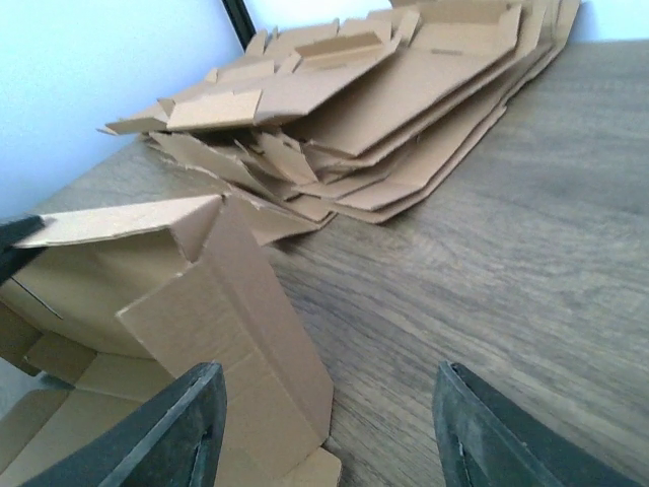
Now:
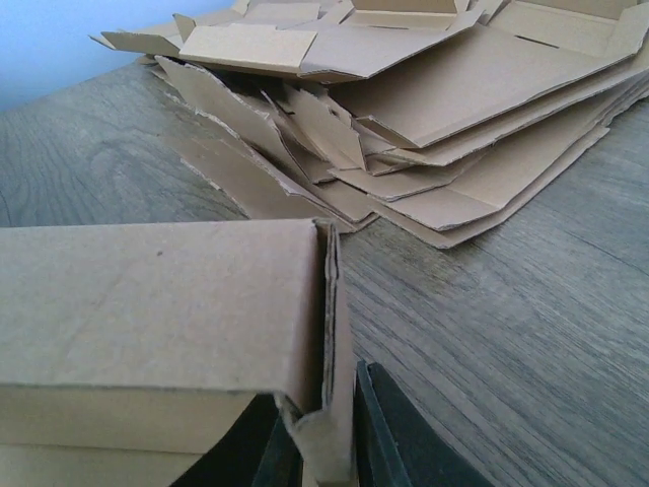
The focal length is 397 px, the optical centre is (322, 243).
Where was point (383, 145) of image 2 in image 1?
[332, 160]
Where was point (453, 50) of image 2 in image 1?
[383, 73]
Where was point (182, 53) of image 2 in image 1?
[169, 126]
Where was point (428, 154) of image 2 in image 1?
[364, 159]
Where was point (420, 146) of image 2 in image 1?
[356, 155]
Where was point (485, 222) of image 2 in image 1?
[413, 198]
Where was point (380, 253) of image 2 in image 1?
[340, 239]
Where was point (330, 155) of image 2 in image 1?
[293, 177]
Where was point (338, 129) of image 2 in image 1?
[291, 156]
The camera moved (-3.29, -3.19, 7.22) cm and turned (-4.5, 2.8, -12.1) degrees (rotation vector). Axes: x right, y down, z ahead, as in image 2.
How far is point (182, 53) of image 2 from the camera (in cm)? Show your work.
Same point in image 1: (169, 126)
Lens distortion: small
Without the rotation = (169, 126) rotated by (4.5, -2.8, 12.1) degrees = (174, 55)
Shift in x = 174 - 182 = -8 px, too small to triangulate
Estimated depth ≈ 31.2 cm
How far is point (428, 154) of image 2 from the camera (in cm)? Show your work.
Same point in image 1: (364, 159)
Lens distortion: small
Without the rotation = (364, 159) rotated by (4.5, -2.8, 12.1) degrees = (365, 135)
Shift in x = 365 - 428 = -63 px
Pixels from centre = 365 - 322 = 43 px
Depth = (focal length * move right - pixels from centre * move ahead) / shift = (397 * (-3.29) - 43 * 7.22) / (-63) = (-1306.13 - 310.46) / (-63) = -1616.59 / (-63) = 25.7 cm
